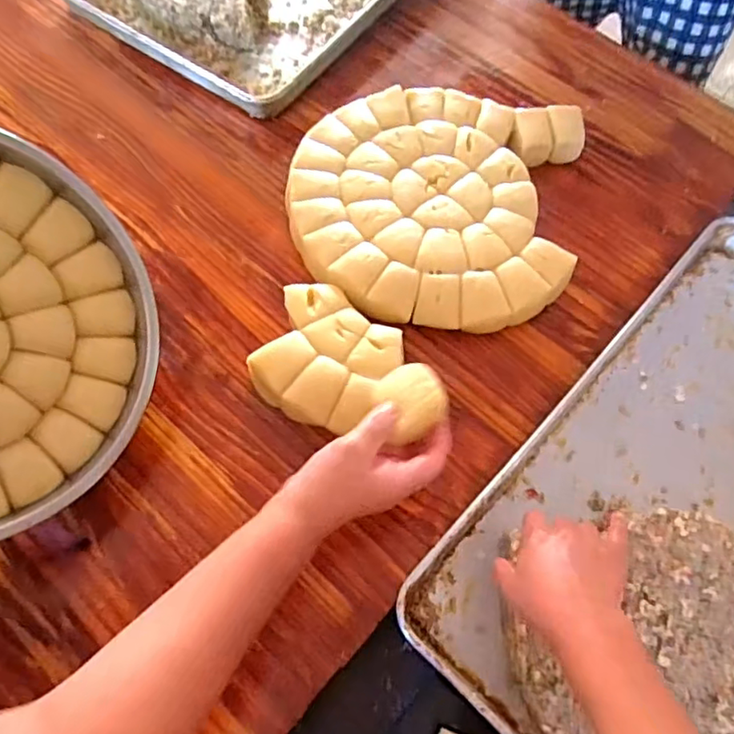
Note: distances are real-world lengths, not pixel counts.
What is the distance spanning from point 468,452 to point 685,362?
0.942 ft

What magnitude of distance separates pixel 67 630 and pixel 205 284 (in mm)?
357

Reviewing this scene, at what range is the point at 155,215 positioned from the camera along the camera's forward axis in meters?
0.69

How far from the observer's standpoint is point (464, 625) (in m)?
0.56

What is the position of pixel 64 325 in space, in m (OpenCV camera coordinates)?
(-0.272, -0.037, 0.533)

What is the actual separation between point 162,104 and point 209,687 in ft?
2.28

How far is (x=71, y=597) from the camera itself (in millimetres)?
514

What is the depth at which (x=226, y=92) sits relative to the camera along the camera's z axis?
732 millimetres

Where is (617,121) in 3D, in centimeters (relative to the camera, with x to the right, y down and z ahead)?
(32.9, -32.2, 77.8)

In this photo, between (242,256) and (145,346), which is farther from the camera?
(242,256)

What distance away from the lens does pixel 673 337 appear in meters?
0.68

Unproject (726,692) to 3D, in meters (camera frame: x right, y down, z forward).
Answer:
(0.299, 0.271, 0.493)

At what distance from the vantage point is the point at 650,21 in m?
0.90

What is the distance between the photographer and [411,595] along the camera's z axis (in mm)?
552

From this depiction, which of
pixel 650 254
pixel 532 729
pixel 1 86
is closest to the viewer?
pixel 532 729

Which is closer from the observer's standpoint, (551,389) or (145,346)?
(145,346)

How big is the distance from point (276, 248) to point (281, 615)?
383 millimetres

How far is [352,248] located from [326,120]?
185mm

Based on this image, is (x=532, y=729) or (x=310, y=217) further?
(x=310, y=217)

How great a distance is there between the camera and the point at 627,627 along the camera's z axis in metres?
0.40

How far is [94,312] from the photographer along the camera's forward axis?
1.802ft

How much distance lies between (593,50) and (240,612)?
2.812ft

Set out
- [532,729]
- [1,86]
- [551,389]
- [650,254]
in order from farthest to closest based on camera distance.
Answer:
1. [1,86]
2. [650,254]
3. [551,389]
4. [532,729]
